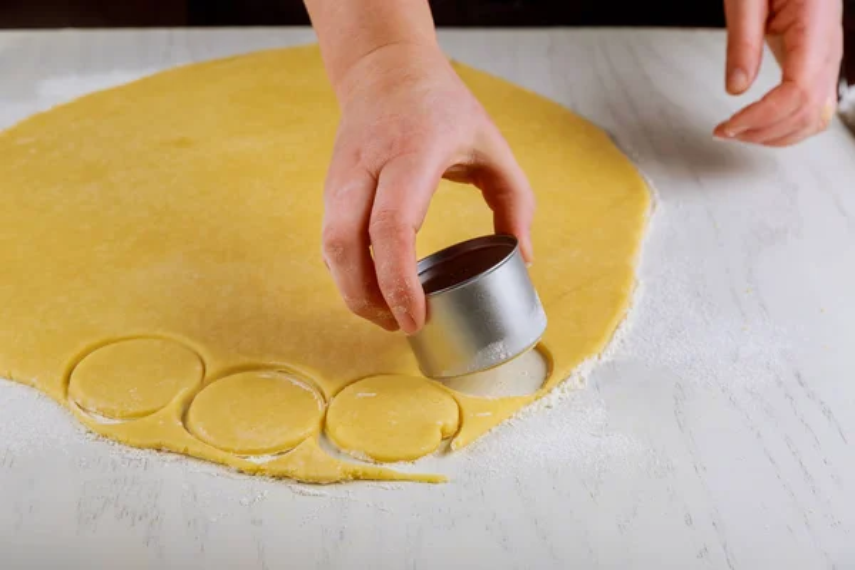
1. Identify whichever of the round cookie cutter located at (476, 308) and the surface at (59, 163) lies farther from the camera.
the surface at (59, 163)
2. Estimate, in the real 3D scene, the distance from the circular dough cutout located at (255, 412) to the round cookie cutter located at (476, 308).
approx. 12.7 centimetres
3. For this image, determine the depth of the circular dough cutout located at (255, 412).
approx. 74.3 centimetres
4. is the surface at (814, 224) behind the surface at (274, 412) depth-wise
yep
5. How far is the surface at (525, 147) from me, looking through this camera?
approx. 97.5 centimetres
6. So how far is the surface at (59, 163) from the surface at (525, 147)?
approx. 30.5 centimetres
